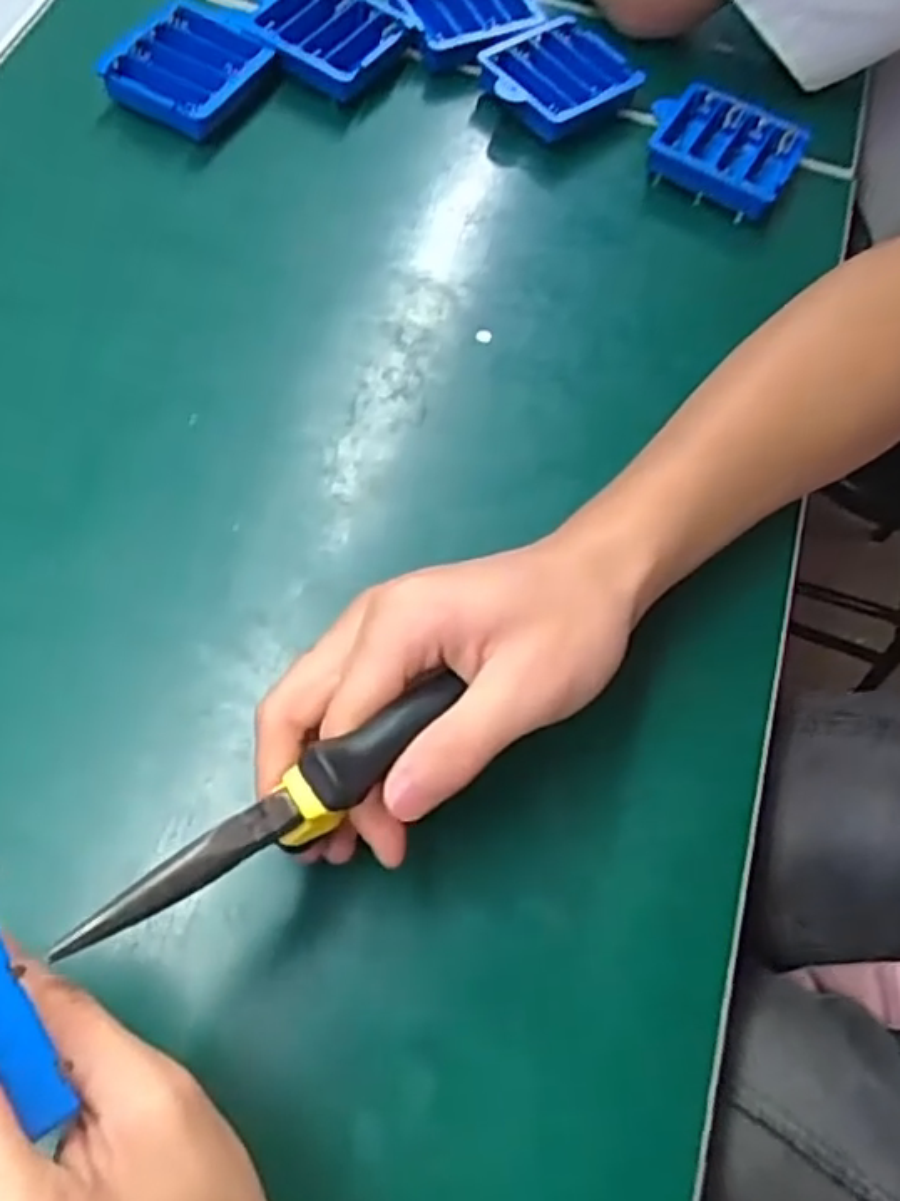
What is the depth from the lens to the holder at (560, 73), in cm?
49.9
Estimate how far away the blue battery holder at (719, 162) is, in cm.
47.7
